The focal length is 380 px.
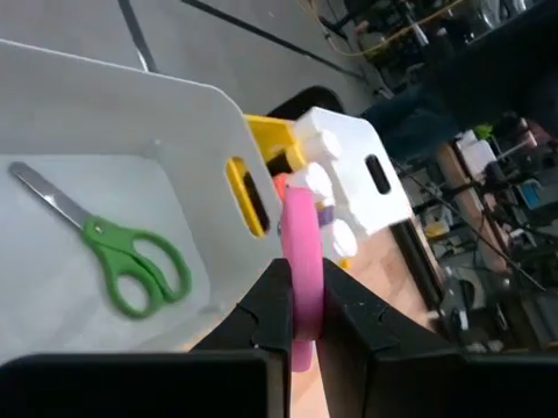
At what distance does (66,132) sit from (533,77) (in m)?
1.623

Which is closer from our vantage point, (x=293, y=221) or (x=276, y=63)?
(x=293, y=221)

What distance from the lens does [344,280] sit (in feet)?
0.293

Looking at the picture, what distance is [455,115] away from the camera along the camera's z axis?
1.532m

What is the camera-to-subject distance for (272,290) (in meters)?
0.082

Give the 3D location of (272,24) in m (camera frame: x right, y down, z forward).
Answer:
(-0.053, -1.497, 3.059)

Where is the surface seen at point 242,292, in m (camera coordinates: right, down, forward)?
(-0.025, 0.057, 0.259)

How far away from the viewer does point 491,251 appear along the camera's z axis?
1658 millimetres

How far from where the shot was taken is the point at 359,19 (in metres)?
4.618

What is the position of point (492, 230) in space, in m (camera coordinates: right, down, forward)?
(0.958, 0.097, 1.704)

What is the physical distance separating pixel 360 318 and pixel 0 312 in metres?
0.180

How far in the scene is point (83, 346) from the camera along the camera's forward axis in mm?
193

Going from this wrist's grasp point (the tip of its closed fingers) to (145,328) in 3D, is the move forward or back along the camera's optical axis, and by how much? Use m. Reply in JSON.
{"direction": "forward", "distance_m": 0.116}

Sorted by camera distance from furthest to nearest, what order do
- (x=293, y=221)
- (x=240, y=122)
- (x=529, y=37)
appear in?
(x=529, y=37) > (x=240, y=122) > (x=293, y=221)

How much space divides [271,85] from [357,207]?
2445 mm

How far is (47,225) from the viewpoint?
0.203 meters

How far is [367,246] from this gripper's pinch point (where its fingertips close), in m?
0.458

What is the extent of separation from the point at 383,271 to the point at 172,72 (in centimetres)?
157.5

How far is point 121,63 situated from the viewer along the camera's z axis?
1536 millimetres

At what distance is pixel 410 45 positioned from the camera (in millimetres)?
4214

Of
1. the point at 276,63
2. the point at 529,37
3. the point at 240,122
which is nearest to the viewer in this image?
the point at 240,122

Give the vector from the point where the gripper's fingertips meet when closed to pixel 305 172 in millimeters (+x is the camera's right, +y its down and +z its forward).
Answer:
(10, -45, 147)

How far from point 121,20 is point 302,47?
2.078m

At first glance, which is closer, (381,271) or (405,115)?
(381,271)

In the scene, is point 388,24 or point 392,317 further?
point 388,24

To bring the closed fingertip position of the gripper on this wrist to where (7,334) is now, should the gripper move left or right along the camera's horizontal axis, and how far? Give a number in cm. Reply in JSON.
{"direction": "left", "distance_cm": 13.4}

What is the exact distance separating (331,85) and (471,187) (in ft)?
7.364
